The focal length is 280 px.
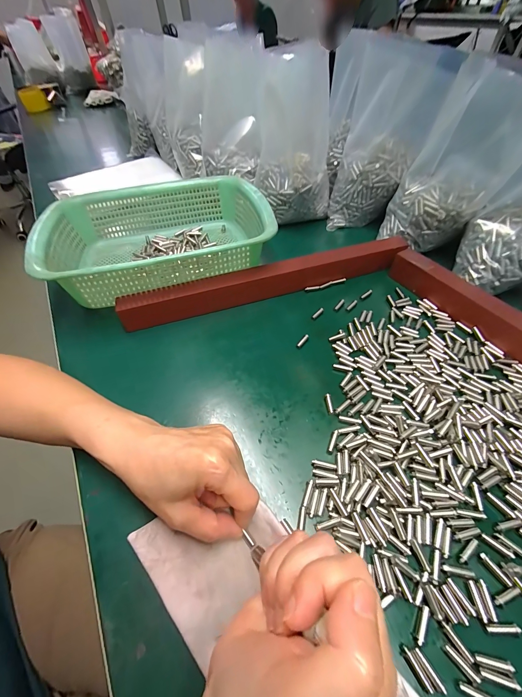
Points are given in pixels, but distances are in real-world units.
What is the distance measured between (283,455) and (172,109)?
718mm

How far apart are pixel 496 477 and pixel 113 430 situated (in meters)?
0.31

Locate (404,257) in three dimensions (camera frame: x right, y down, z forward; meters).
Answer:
(0.195, -0.123, 0.381)

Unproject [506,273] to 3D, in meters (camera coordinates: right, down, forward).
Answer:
(0.296, -0.090, 0.338)

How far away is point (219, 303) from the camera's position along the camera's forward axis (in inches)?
14.46

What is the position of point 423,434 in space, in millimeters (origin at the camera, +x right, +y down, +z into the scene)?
(148, 78, 256)

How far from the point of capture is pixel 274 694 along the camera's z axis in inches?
3.81

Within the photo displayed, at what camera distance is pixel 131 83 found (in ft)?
2.16

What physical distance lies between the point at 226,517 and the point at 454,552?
0.17 m

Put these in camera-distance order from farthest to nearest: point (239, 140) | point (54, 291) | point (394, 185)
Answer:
point (239, 140), point (394, 185), point (54, 291)

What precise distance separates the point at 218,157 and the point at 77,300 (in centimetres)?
35.9

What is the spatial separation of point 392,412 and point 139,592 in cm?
24.9

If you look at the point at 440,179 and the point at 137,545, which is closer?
the point at 137,545

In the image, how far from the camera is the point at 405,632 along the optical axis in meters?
0.18

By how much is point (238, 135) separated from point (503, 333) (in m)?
0.50

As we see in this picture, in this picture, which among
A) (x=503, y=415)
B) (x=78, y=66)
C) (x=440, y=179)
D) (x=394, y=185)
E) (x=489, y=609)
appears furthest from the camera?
(x=78, y=66)

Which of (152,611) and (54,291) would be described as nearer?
(152,611)

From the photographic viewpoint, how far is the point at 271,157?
49.1 centimetres

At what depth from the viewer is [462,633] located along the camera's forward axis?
0.18 metres

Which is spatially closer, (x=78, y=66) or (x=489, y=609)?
(x=489, y=609)

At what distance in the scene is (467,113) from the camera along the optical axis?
0.30 m

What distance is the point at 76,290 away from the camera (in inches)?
12.80

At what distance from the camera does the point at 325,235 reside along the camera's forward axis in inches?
19.86
